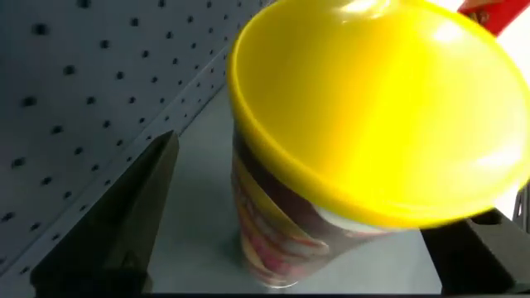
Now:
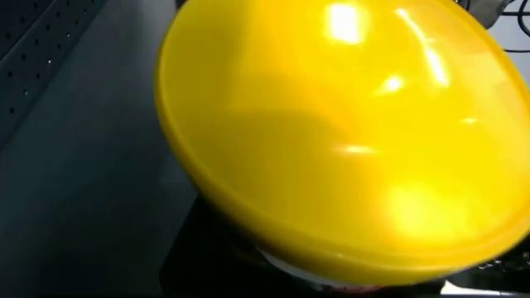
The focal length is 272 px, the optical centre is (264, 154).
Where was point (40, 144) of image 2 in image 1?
[192, 152]
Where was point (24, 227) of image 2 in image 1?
[162, 235]
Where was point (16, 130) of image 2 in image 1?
[177, 131]
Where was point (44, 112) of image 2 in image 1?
[201, 118]
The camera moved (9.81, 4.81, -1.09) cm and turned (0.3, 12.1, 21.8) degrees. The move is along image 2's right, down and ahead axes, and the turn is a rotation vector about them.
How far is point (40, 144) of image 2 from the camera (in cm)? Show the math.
Match in image 1: (192, 152)
Lens distortion: small
Without the rotation = (192, 152) rotated by (-0.3, -12.1, -21.8) degrees = (133, 194)
Disparity in x = 133 − 40 = 93 px
Pixels from centre = 133 − 264 = -131 px
Depth = (focal length × move right − pixels from centre × move ahead) ÷ disparity = (272 × 9.81 − (-131) × (-1.09)) ÷ 93 = (2668.32 − 142.79) ÷ 93 = 2525.53 ÷ 93 = 27.2 cm
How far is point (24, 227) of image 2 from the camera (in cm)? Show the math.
Match in image 1: (162, 235)
Lens distortion: small
Without the rotation = (162, 235) rotated by (-0.3, -12.1, -21.8) degrees = (135, 291)
Disparity in x = 135 − 24 = 111 px
Pixels from centre = 135 − 264 = -129 px
Depth = (focal length × move right − pixels from centre × move ahead) ÷ disparity = (272 × 9.81 − (-129) × (-1.09)) ÷ 111 = (2668.32 − 140.61) ÷ 111 = 2527.71 ÷ 111 = 22.8 cm
